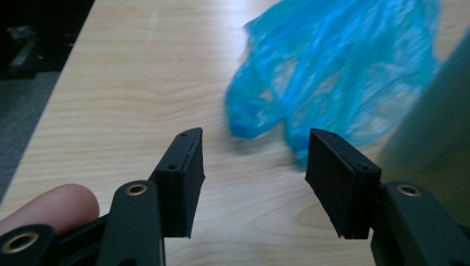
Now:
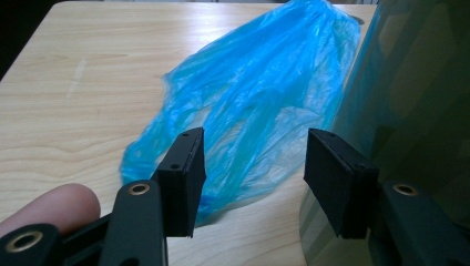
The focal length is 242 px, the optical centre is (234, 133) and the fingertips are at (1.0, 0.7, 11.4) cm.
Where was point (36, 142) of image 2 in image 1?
[127, 84]
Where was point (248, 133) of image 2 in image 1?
[344, 85]
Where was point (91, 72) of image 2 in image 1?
[165, 23]
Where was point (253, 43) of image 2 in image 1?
out of view
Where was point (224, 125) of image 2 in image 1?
[315, 77]
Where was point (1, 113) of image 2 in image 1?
[89, 57]
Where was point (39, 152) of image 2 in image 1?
[131, 93]
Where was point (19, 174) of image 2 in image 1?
[118, 112]
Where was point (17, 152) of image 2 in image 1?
[110, 92]
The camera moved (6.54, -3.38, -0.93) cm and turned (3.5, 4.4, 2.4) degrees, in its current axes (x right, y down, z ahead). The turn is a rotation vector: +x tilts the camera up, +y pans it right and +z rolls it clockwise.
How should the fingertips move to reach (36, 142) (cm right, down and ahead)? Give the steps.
Match in image 1: (127, 84)
Lens distortion: small
Without the rotation = (127, 84) rotated by (-3.5, -4.4, -2.4) degrees = (103, 103)
Parallax in x = 103 - 36 = 67 px
Pixels from centre = 103 - 234 = -131 px
Depth = (focal length * move right - pixels from centre * move ahead) / parallax = (242 * 6.54 - (-131) * (-0.93)) / 67 = (1582.68 - 121.83) / 67 = 1460.85 / 67 = 21.8 cm
Right of the camera ≈ -18.2 cm
Down from the camera ≈ 0.9 cm
From the fingertips = (right, down, depth) - fingertips = (-18.2, 0.9, 21.8) - (1.0, 0.7, 11.4) = (-19.2, 0.2, 10.4) cm
Is that point where the fingertips would close? no
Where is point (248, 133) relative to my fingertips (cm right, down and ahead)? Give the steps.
Match in image 1: (344, 85)
Lens distortion: small
Without the rotation = (344, 85) rotated by (-3.5, -4.4, -2.4) degrees = (320, 97)
Parallax in x = 320 - 248 = 72 px
Pixels from centre = 320 - 234 = 86 px
Depth = (focal length * move right - pixels from centre * move ahead) / parallax = (242 * 6.54 - 86 * (-0.93)) / 72 = (1582.68 - (-79.98)) / 72 = 1662.66 / 72 = 23.1 cm
Right of the camera = (x - centre x) * depth / focal length = (248 - 234) * 23.1 / 242 = 1.3 cm
Down from the camera = (y - centre y) * depth / focal length = (133 - 133) * 23.1 / 242 = 0.0 cm
From the fingertips = (right, down, depth) - fingertips = (1.3, 0.0, 23.1) - (1.0, 0.7, 11.4) = (0.3, -0.7, 11.7) cm
Is that point where the fingertips would close? no
